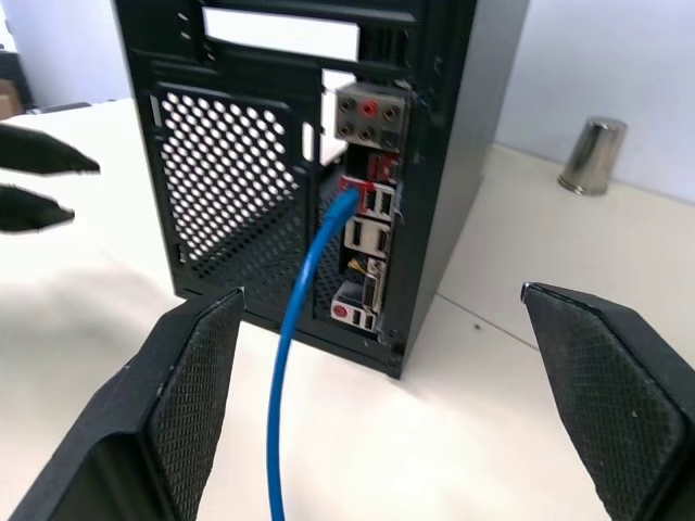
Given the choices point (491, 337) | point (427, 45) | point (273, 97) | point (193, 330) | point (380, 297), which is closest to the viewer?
point (193, 330)

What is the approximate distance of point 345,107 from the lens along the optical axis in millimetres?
197

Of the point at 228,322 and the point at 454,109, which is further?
the point at 454,109

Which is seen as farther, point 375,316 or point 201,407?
point 375,316

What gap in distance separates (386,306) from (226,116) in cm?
13.7

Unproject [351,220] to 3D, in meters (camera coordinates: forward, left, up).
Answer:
(0.233, -0.005, 0.022)

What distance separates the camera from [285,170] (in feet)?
0.74

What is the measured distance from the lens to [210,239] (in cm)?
28.0

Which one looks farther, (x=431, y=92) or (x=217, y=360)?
(x=431, y=92)

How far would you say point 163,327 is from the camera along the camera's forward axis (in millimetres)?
75

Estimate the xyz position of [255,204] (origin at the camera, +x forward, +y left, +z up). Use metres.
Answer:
(0.248, 0.050, 0.033)

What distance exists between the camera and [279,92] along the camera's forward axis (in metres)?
0.20

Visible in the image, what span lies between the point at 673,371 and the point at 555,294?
0.098 ft

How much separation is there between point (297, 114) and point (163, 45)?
0.08m

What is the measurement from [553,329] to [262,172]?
18.0 centimetres

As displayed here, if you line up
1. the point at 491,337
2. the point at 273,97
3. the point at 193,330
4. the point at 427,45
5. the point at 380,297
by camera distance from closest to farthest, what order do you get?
the point at 193,330, the point at 427,45, the point at 273,97, the point at 380,297, the point at 491,337

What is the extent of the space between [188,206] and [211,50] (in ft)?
0.33

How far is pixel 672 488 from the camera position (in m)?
0.06

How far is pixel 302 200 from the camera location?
0.767 ft

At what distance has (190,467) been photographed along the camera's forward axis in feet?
0.23

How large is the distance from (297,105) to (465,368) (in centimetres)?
19.6

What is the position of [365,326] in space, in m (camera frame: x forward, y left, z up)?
(0.270, -0.015, -0.041)

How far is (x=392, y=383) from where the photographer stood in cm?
27.5
